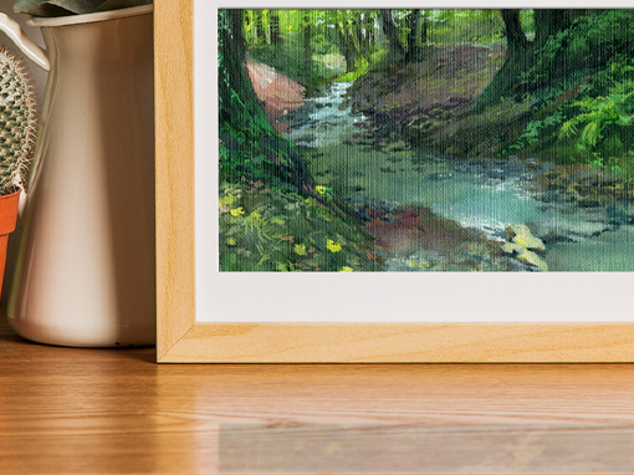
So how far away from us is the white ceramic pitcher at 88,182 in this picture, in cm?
64.1 cm
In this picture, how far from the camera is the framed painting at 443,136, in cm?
63.2 cm
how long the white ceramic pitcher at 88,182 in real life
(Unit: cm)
15.7 cm
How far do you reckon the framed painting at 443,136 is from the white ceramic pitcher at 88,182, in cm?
17.0 cm
